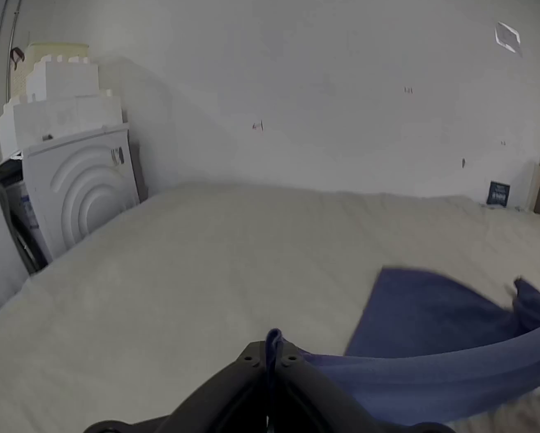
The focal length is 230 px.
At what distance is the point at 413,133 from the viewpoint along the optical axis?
863mm

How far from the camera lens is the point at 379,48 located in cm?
75.4

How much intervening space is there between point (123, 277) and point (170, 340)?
206 mm

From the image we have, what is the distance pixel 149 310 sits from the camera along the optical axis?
0.321 metres

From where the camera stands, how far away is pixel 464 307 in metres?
0.281

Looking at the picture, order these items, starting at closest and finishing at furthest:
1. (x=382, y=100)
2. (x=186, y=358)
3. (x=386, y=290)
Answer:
(x=186, y=358), (x=386, y=290), (x=382, y=100)

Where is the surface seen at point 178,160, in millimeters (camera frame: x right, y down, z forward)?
(-440, -277, 1064)

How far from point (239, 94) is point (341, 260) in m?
0.820

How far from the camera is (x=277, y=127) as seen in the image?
953 millimetres

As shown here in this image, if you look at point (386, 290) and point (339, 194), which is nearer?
point (386, 290)

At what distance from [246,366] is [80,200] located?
90.2 centimetres

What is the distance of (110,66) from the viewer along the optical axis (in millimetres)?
901

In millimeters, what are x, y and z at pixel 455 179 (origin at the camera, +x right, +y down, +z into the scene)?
(897, -208, 895)

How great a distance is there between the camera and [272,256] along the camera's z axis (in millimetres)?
464

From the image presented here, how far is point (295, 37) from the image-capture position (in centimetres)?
79.4

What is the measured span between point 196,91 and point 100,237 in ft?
2.427

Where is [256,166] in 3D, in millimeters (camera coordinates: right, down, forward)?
(-58, -223, 1028)

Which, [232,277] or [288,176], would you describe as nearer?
[232,277]

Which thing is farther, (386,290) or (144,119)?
(144,119)

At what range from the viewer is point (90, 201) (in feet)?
2.342

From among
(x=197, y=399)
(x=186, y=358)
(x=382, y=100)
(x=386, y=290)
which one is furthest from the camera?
(x=382, y=100)

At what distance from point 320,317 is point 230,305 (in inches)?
5.41

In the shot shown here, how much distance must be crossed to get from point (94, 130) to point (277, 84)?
75.7 cm
